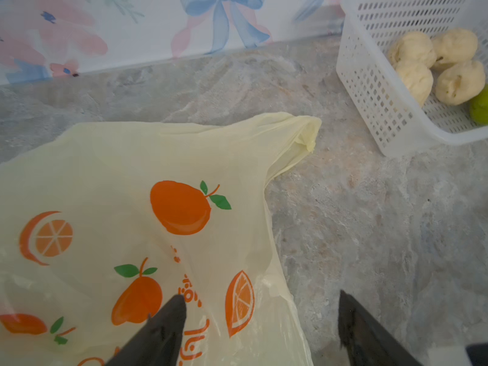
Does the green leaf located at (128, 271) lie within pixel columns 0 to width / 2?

yes

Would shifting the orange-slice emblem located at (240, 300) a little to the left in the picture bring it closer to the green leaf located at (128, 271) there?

yes

